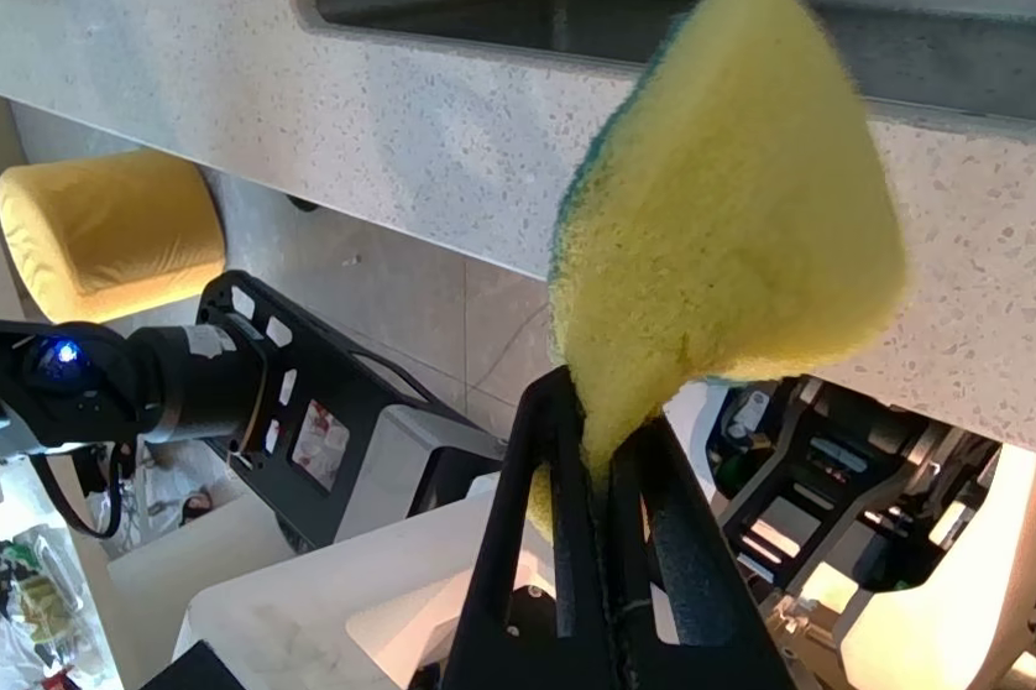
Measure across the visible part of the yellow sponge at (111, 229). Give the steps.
True span ≈ 40.8 cm
Edges: (101, 157), (123, 314)
Span in the image = √((123 - 101)² + (314 - 157)²) = 159 px
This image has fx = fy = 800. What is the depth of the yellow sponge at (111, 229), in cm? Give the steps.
Depth = focal length · true span / span in the image = 800 · 40.8 / 159 = 205.3 cm
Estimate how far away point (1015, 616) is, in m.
0.94
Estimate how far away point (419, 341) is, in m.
1.85
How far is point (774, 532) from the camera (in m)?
0.99
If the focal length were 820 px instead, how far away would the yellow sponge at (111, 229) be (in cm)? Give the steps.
Depth = focal length · true span / span in the image = 820 · 40.8 / 159 = 210.4 cm
